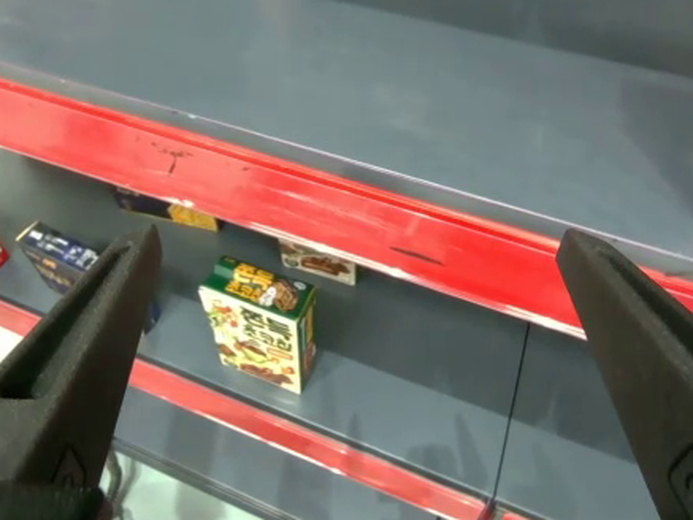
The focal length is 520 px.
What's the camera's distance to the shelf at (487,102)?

0.301 metres from the camera.

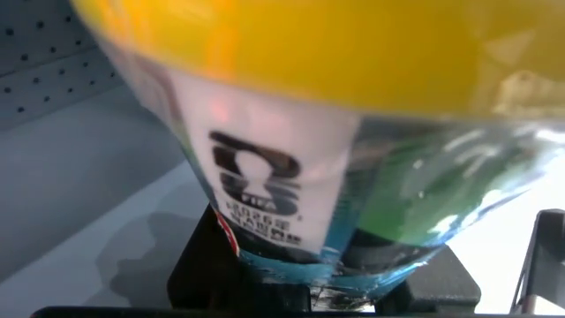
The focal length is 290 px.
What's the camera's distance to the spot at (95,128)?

0.319 metres from the camera.

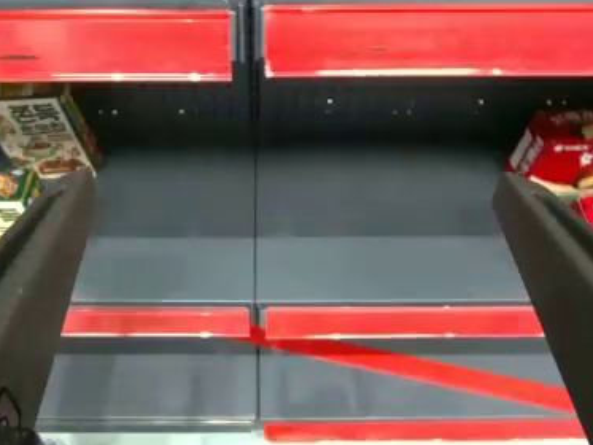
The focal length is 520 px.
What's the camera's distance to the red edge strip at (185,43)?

0.300 metres from the camera.

